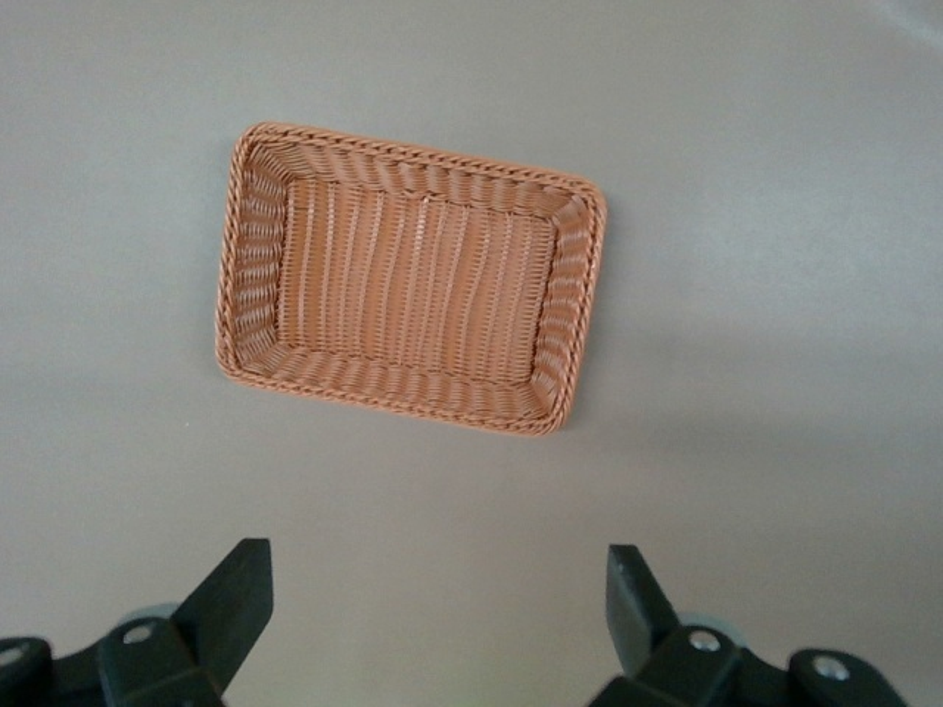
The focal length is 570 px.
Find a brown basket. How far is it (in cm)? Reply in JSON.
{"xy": [401, 279], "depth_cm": 58.8}
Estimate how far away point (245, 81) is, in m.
0.564
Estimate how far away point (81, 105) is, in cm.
57.0
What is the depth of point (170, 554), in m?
0.645
